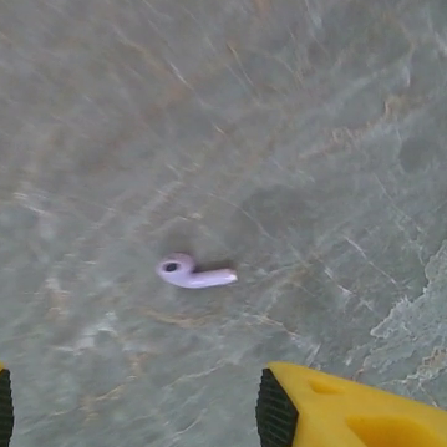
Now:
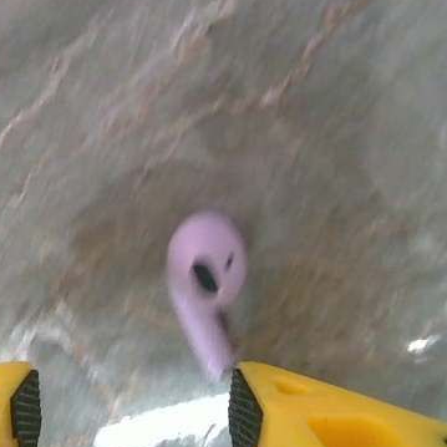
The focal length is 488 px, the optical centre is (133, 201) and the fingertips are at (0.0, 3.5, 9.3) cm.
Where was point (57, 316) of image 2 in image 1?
[107, 318]
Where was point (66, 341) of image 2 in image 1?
[112, 330]
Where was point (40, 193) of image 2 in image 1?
[103, 258]
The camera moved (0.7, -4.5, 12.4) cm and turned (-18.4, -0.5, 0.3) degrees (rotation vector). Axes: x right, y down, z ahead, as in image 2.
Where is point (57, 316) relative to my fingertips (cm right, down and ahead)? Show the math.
Same point in image 1: (107, 318)
Lens distortion: small
Corrected for the turn = (107, 318) rotated by (18.4, 0.5, -0.3) degrees = (112, 159)
Disparity in y = 159 - 316 = -157 px
Pixels from centre = 159 - 201 = -42 px
Depth = (focal length × move down - pixels from centre × move ahead) / disparity = (488 × (-4.5) - (-42) × 12.4) / (-157) = (-2196 - (-520.8)) / (-157) = -1675.2 / (-157) = 10.7 cm
Right of the camera = (x - centre x) × depth / focal length = (57 - 133) × 10.7 / 488 = -1.7 cm
Down from the camera = (y - centre y) × depth / focal length = (316 - 201) × 10.7 / 488 = 2.5 cm
Offset = (right, down, depth) - fingertips = (-1.7, 2.5, 10.7) - (0.0, 3.5, 9.3) = (-1.7, -1.0, 1.4) cm
Is that point where the fingertips would close? no
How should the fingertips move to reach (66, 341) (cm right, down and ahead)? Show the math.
Same point in image 1: (112, 330)
Lens distortion: small
Corrected for the turn = (112, 330) rotated by (18.4, 0.5, -0.3) degrees = (117, 170)
Disparity in y = 170 - 341 = -171 px
Pixels from centre = 170 - 201 = -31 px
Depth = (focal length × move down - pixels from centre × move ahead) / disparity = (488 × (-4.5) - (-31) × 12.4) / (-171) = (-2196 - (-384.4)) / (-171) = -1811.6 / (-171) = 10.6 cm
Right of the camera = (x - centre x) × depth / focal length = (66 - 133) × 10.6 / 488 = -1.5 cm
Down from the camera = (y - centre y) × depth / focal length = (341 - 201) × 10.6 / 488 = 3.0 cm
Offset = (right, down, depth) - fingertips = (-1.5, 3.0, 10.6) - (0.0, 3.5, 9.3) = (-1.5, -0.5, 1.3) cm
Is that point where the fingertips would close? maybe
